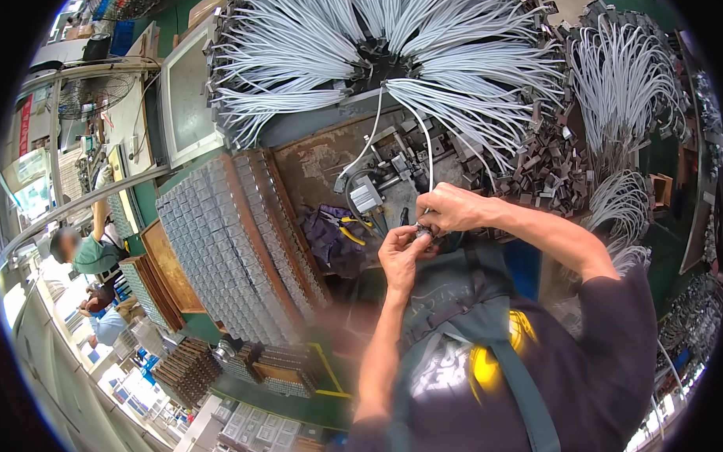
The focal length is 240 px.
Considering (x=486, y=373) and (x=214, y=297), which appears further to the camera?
(x=214, y=297)

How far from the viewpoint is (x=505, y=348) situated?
225 mm

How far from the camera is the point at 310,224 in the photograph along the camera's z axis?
63.7cm

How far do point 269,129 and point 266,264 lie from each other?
0.38m

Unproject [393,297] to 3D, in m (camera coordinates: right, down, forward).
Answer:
(0.056, 0.127, 0.414)

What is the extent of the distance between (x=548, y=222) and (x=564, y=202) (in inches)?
12.44

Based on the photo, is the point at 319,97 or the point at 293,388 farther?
the point at 293,388

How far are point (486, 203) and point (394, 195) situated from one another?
0.23m

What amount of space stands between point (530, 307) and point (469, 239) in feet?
0.92

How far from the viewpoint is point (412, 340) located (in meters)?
0.36

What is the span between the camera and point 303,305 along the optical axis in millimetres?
598

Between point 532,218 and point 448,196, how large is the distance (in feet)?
0.45

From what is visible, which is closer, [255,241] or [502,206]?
[502,206]

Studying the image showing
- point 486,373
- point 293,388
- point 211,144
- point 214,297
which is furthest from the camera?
point 293,388

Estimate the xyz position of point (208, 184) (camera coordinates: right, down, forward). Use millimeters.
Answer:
(-335, -89, 446)

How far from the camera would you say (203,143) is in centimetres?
68.6

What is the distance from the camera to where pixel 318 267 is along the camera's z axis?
710mm

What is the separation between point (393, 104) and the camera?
50.3 cm

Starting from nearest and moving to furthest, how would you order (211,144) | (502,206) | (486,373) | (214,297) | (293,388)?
(486,373) → (502,206) → (214,297) → (211,144) → (293,388)

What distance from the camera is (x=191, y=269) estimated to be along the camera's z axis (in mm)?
553

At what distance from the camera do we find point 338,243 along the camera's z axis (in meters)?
0.66

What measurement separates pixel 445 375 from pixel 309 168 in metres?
0.56

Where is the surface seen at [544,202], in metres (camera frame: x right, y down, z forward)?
(0.461, -0.056, 0.479)
